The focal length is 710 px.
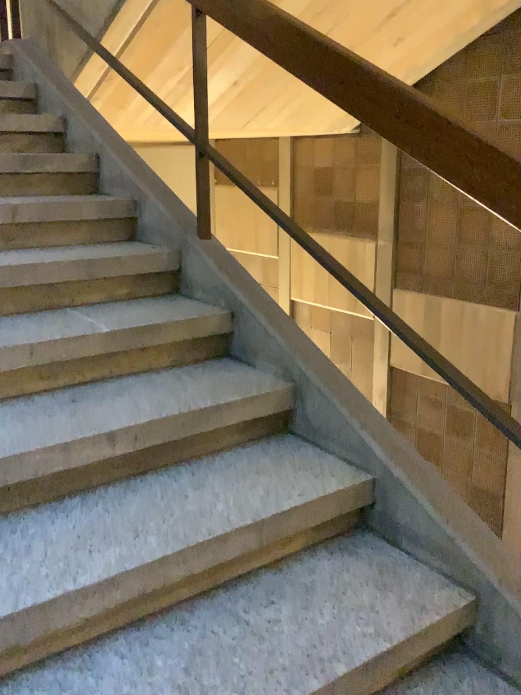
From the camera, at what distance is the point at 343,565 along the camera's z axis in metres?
1.67

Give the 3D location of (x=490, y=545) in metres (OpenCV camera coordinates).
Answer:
(0.51, 0.44, 1.57)

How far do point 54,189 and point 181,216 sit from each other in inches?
24.7

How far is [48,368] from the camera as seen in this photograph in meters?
1.89

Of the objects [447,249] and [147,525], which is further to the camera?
[447,249]

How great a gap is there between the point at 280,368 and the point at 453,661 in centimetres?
86

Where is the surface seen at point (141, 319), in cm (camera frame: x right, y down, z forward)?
(-35, -8, 210)

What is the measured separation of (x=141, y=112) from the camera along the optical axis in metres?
3.56

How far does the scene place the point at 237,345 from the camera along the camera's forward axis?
7.15 ft

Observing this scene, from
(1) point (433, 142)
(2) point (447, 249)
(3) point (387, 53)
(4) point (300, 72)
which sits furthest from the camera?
(2) point (447, 249)

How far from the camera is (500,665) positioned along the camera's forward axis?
153 cm

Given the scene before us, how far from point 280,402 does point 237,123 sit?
8.48 ft

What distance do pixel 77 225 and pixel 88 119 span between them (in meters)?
0.65

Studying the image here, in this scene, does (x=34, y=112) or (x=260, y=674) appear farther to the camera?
(x=34, y=112)

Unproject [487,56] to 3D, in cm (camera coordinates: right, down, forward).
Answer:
(135, -173, 413)

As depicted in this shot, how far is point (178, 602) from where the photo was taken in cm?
151

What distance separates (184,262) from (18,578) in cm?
125

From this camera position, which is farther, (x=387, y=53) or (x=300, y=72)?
(x=387, y=53)

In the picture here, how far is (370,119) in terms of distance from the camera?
1628mm

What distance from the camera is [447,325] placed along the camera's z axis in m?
4.72

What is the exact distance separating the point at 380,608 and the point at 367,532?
31 centimetres

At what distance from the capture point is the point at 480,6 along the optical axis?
3635 millimetres

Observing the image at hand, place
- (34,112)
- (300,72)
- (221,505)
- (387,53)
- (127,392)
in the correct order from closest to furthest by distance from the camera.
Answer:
(221,505)
(300,72)
(127,392)
(34,112)
(387,53)
